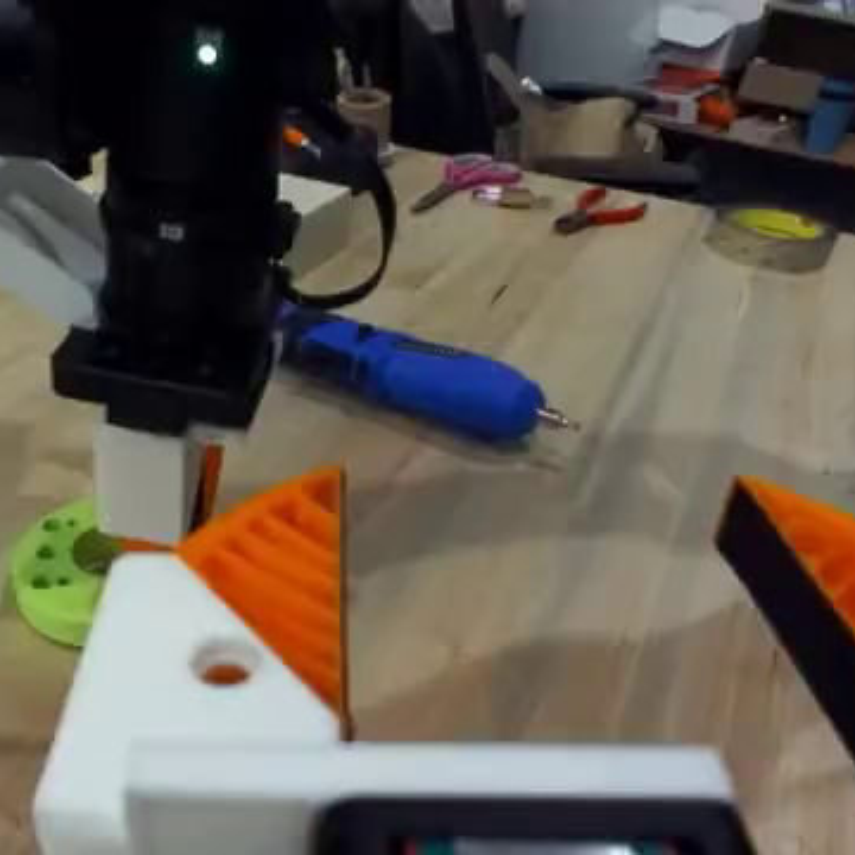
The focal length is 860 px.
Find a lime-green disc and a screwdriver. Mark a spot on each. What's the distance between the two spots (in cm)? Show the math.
Lime-green disc: at (62, 556), depth ~ 38.4 cm
Screwdriver: at (442, 383), depth ~ 50.0 cm
Gap in the image plane ~ 20.2 cm
Depth gap = 50.0 - 38.4 = 11.6 cm
Total distance = sqrt(gap in the image plane**2 + depth gap**2) = sqrt(20.2**2 + 11.6**2) = 23.3 cm
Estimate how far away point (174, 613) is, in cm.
14.1
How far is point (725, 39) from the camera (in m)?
2.257
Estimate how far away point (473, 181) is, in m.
0.918
